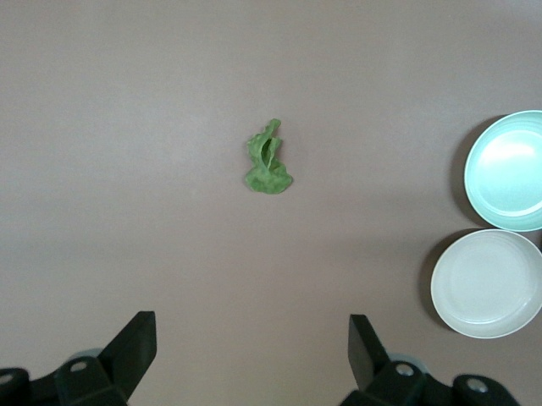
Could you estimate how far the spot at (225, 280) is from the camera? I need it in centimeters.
Roughly 60.4 centimeters

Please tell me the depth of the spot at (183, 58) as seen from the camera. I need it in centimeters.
Roughly 55.2 centimeters

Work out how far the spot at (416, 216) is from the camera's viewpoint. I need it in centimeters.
Roughly 57.5 centimeters

